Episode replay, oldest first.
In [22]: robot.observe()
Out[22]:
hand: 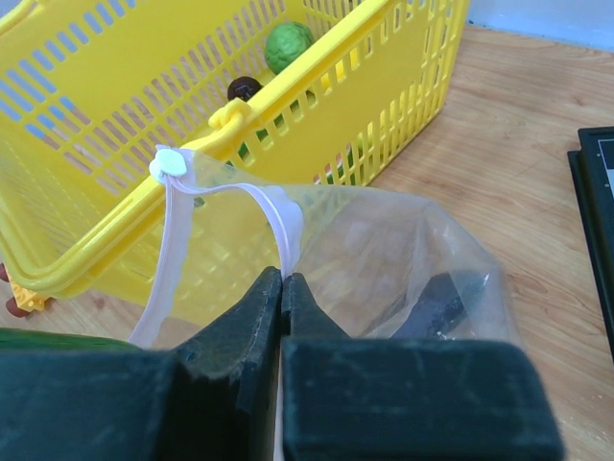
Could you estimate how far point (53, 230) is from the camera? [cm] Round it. 29 cm
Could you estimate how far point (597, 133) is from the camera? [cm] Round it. 41 cm
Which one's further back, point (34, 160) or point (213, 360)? point (34, 160)
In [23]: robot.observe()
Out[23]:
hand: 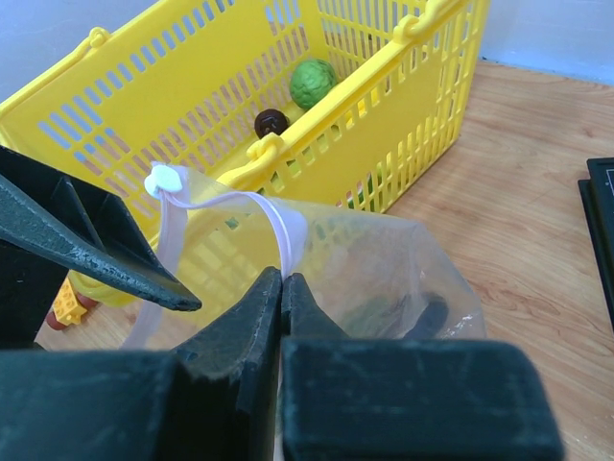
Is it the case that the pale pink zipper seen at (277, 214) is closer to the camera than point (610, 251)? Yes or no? yes
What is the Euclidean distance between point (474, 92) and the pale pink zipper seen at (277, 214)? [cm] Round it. 54 cm
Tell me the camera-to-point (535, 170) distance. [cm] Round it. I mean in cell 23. 49 cm
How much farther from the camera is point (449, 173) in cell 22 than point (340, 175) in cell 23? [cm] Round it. 10 cm
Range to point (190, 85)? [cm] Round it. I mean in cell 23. 53 cm
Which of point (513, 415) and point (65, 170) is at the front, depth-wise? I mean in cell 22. point (513, 415)
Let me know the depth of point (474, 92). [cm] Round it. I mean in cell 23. 59 cm
